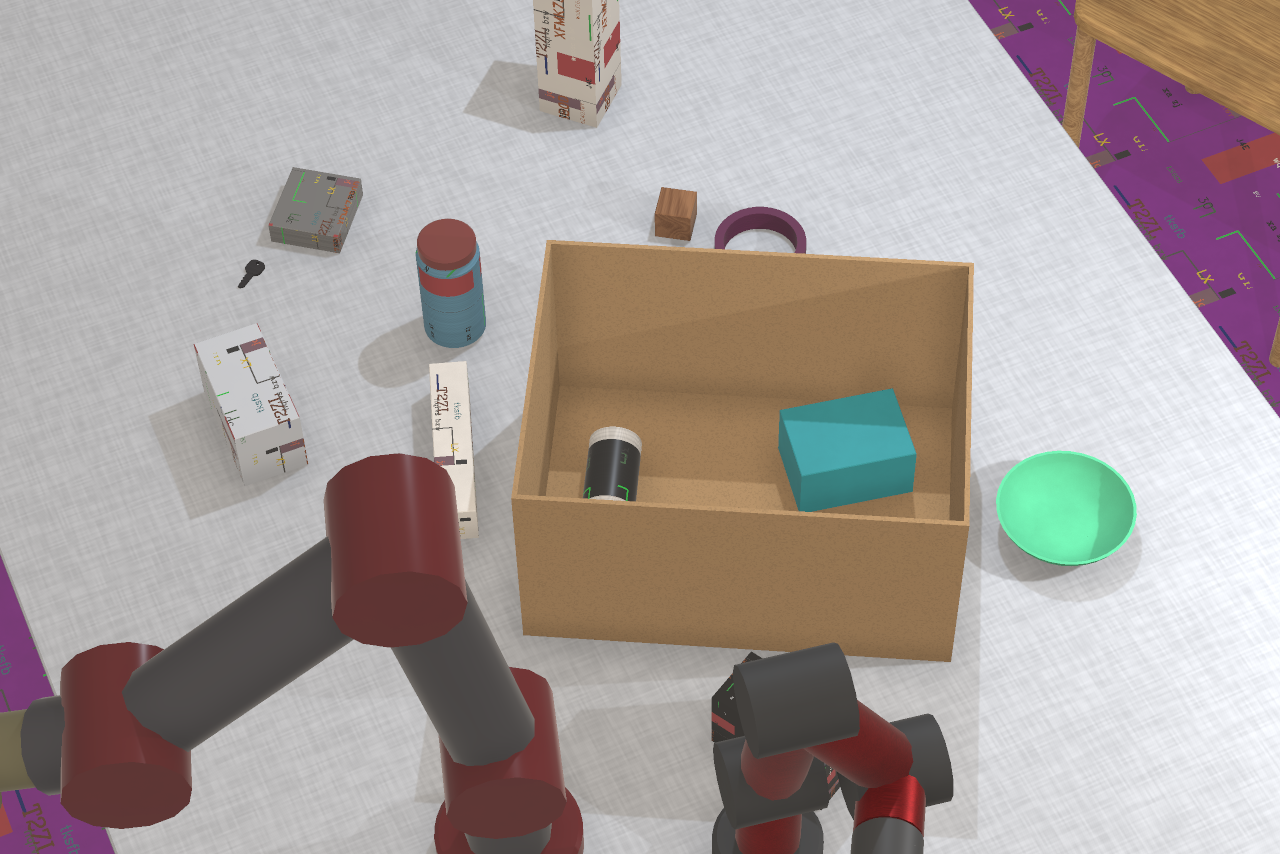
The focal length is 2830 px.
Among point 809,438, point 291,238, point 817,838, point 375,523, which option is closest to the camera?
point 375,523

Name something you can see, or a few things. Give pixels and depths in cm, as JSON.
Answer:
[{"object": "box", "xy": [316, 210], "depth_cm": 294.2}]

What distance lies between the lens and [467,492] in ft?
8.851

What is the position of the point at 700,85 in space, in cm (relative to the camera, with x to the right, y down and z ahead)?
(6.6, -37.2, 307.9)

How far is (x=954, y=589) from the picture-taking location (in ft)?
8.309

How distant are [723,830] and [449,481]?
506 mm

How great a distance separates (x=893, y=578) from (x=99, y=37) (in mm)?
1174

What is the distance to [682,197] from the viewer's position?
293.1 cm

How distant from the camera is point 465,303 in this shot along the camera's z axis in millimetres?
2806

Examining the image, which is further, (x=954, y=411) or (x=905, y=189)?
(x=905, y=189)

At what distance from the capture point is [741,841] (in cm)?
245.8

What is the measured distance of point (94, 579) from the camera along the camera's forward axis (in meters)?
2.699

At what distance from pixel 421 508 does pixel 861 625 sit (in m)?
0.621

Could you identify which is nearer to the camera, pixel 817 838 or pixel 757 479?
pixel 817 838

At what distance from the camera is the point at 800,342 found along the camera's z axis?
274.1 centimetres

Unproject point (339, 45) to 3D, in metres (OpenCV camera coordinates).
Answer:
(-0.332, -0.421, 3.125)

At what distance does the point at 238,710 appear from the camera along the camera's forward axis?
2162 mm

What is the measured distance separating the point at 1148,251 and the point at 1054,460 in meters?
0.314
